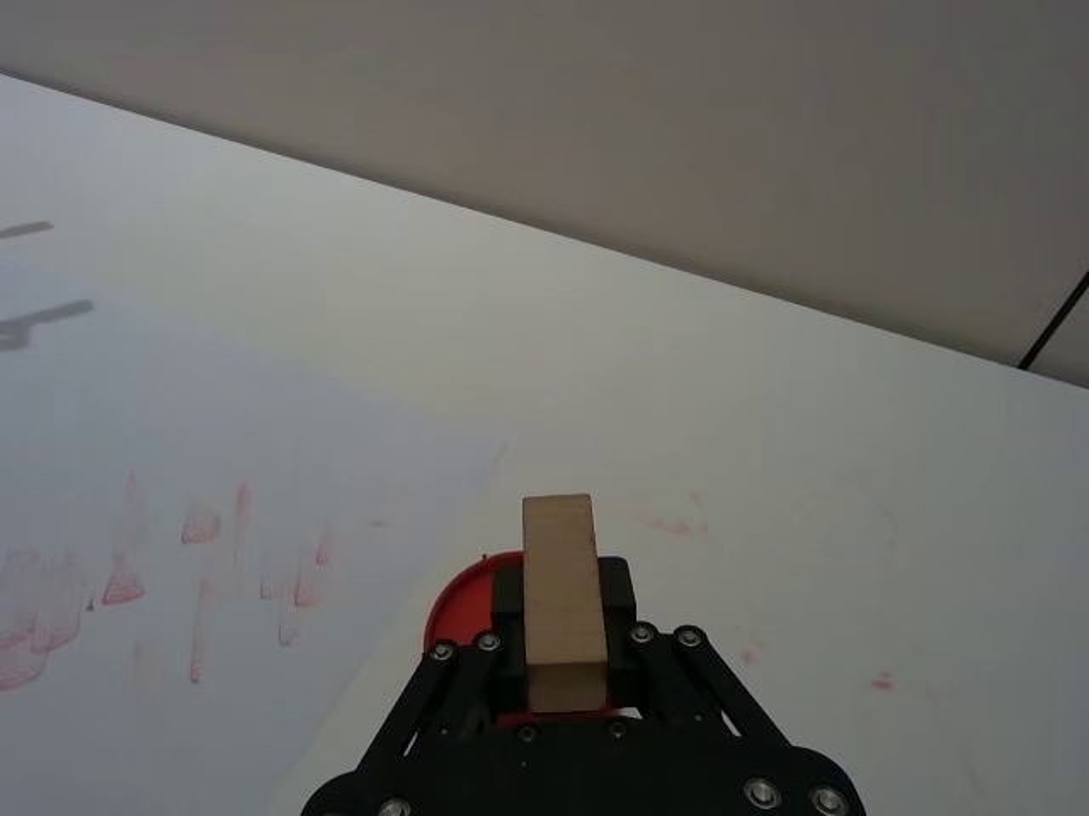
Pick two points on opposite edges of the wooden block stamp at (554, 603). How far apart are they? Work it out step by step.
True span ≈ 1.8 cm
Edge pixels: (522, 605), (602, 602)
Span in the image = sqrt((602 - 522)^2 + (605 - 602)^2) = 80 px
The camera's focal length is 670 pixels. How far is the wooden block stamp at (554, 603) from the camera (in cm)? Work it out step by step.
Depth = focal length * true span / span in the image = 670 * 1.8 / 80 = 15.1 cm
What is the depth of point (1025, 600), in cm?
25.2
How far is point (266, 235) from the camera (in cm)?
37.0
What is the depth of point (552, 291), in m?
0.36
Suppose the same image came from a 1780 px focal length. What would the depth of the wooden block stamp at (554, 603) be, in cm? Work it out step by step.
Depth = focal length * true span / span in the image = 1780 * 1.8 / 80 = 40.0 cm
